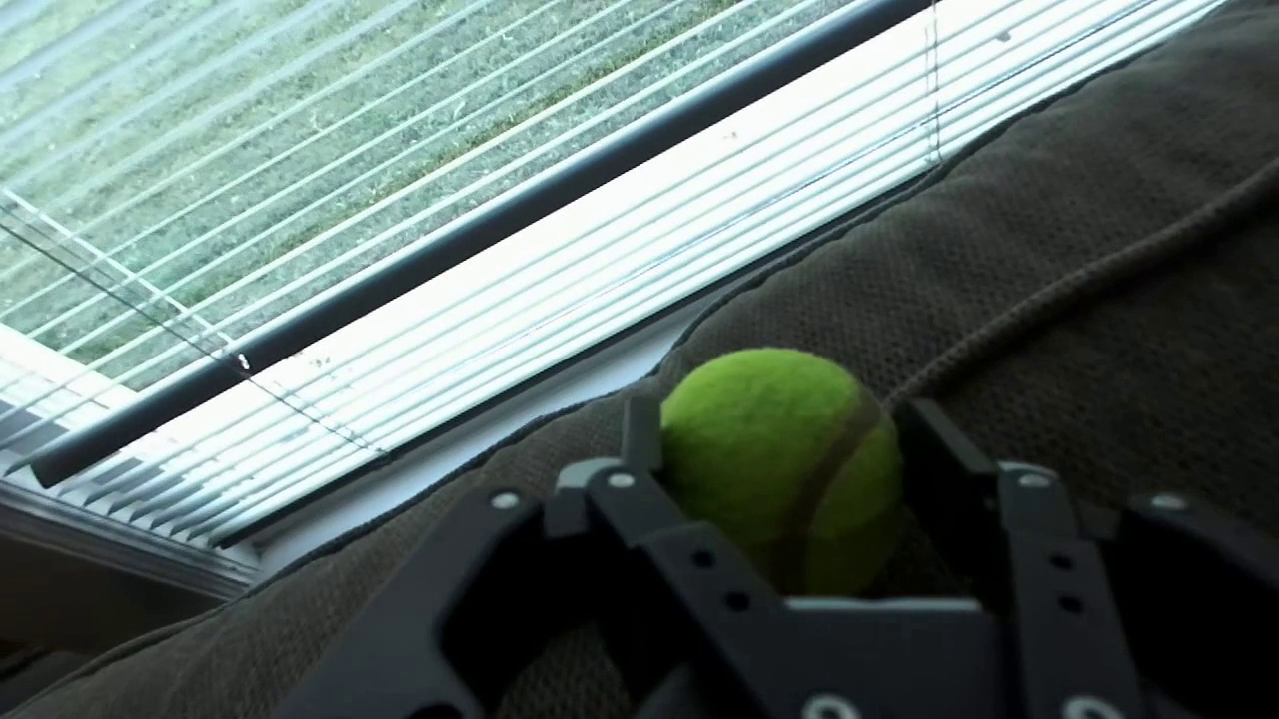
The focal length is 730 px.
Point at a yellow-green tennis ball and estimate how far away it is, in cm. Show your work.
Pixel: (774, 478)
Edge pixels: (687, 376), (893, 547)
Span in pixels = sqrt((893 - 687)^2 + (547 - 376)^2) = 268 px
Physical span ≈ 5.8 cm
Depth = focal length * physical span / span in pixels = 730 * 5.8 / 268 = 15.8 cm
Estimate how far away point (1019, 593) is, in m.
0.089
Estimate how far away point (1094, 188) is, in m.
0.213
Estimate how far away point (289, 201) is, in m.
0.437
